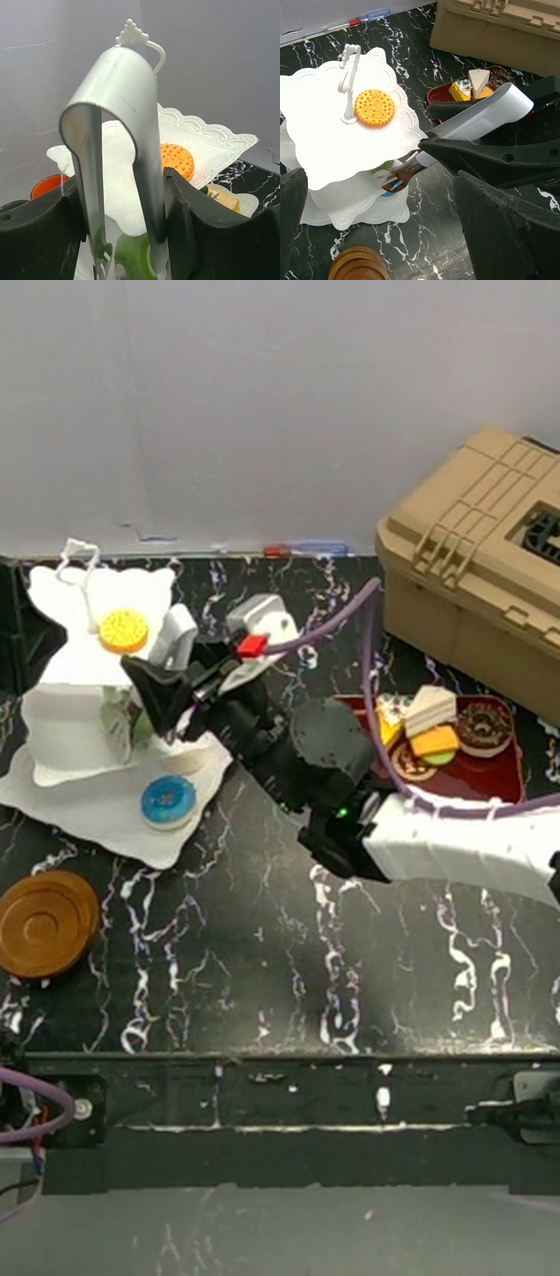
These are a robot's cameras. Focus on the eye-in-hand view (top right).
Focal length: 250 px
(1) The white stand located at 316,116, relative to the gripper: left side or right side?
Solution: left
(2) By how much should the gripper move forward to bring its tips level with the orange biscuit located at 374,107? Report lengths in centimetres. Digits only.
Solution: 14.1
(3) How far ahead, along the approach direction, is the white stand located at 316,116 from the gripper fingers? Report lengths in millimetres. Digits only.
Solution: 128
